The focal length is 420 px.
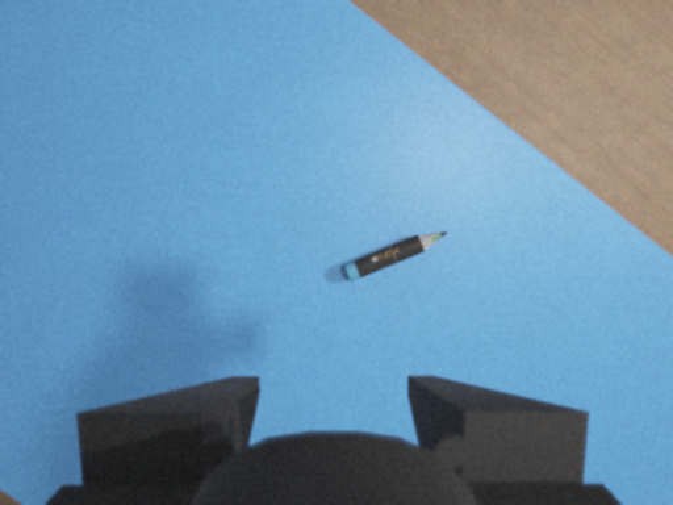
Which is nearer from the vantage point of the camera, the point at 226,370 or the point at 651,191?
the point at 226,370

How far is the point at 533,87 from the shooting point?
1.198 metres

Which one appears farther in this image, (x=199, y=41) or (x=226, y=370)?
(x=226, y=370)

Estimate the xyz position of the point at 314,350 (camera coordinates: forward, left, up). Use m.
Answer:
(0.415, 0.021, -0.096)

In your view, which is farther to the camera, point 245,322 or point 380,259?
point 245,322

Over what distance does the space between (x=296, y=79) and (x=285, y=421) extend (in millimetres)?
330

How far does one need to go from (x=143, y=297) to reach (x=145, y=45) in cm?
23.4

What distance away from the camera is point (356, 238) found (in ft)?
1.315

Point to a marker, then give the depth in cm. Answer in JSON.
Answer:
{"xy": [391, 255], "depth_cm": 38.5}

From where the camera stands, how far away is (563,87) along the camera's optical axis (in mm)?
1196

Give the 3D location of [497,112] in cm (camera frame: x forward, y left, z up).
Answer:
(120.8, -46.0, 40.0)

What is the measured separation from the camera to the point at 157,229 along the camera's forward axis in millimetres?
403

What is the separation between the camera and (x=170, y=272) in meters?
0.408

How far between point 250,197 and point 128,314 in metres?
0.168

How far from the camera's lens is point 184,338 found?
0.416 metres

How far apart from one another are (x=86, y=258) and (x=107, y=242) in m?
0.026

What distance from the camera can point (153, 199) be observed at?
40.0 centimetres

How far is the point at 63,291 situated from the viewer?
41.2cm
